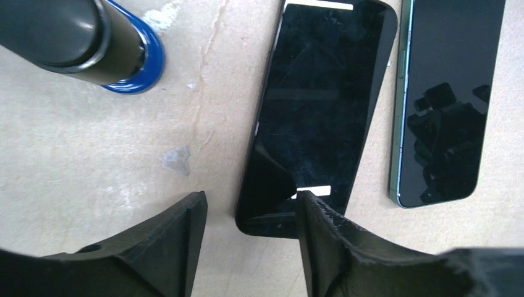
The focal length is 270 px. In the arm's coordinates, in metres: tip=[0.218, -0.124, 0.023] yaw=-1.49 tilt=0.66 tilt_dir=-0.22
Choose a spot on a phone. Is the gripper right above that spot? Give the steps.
Phone: at (450, 28)
Going straight down, the gripper lands at: (249, 191)
Offset right in the picture ≈ 0.123 m
Offset up in the picture ≈ 0.096 m
Picture right, in the arm's axes = (cos(yaw), sin(yaw)) = (cos(-1.49), sin(-1.49)) = (0.081, -0.997)
Picture up, in the arm's axes = (-sin(yaw), cos(yaw)) = (0.997, 0.081)
Move = offset right · picture right + offset up · picture up = 0.123 · (0.081, -0.997) + 0.096 · (0.997, 0.081) = (0.106, -0.115) m
Goal = tip + move = (0.218, -0.124) + (0.106, -0.115) = (0.324, -0.239) m
Distance to move = √(0.106² + (-0.115)²) = 0.156 m
Lined up (within 0.02 m)? 0.156 ≥ 0.02, so no
